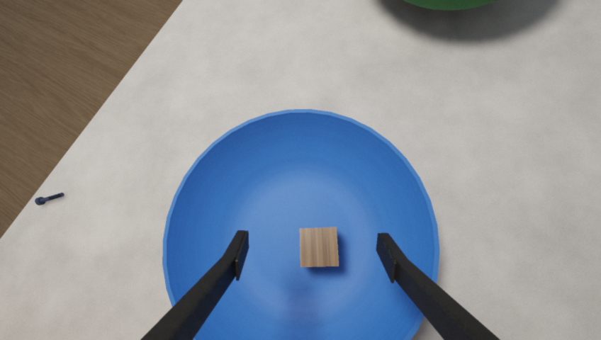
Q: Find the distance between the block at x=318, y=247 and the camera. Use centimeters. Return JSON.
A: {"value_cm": 20.3}
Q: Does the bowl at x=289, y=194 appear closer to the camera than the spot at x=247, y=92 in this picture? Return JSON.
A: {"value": true}
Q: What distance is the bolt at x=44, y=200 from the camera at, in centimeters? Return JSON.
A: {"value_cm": 27.0}
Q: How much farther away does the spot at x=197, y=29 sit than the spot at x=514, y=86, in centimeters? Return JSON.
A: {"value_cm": 6.3}
